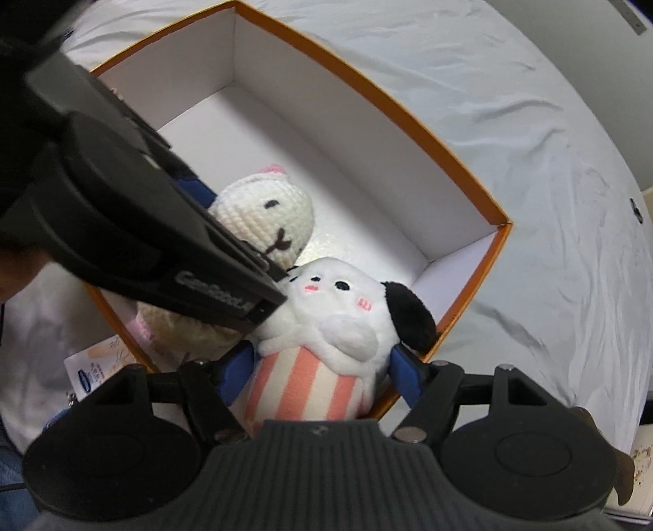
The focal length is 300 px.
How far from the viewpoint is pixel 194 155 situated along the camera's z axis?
26.5 centimetres

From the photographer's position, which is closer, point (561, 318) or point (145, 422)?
point (145, 422)

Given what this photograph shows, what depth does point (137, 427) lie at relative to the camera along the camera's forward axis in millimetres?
53

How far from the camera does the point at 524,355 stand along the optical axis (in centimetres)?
26.3

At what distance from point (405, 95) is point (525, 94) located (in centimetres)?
27.0

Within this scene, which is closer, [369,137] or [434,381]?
[434,381]

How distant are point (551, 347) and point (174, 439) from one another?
368 millimetres

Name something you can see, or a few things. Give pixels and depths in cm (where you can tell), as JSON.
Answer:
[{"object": "white cloth", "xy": [531, 143], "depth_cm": 34.3}, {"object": "bunny", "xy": [265, 217]}, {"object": "small printed packet", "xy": [98, 368]}, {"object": "white plush dog", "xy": [339, 311]}]

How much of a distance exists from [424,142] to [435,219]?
0.067 metres

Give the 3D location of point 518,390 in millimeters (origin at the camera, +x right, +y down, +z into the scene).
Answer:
(58, 34, 71)

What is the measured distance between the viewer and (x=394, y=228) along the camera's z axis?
0.275 meters

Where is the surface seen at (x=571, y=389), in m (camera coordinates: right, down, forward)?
(0.305, 0.140, 0.257)

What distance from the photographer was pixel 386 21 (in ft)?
1.270

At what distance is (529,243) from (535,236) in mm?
16

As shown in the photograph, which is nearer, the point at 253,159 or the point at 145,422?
the point at 145,422

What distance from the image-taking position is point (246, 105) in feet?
0.935

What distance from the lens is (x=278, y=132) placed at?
0.924ft

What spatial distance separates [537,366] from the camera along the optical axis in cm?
26.2
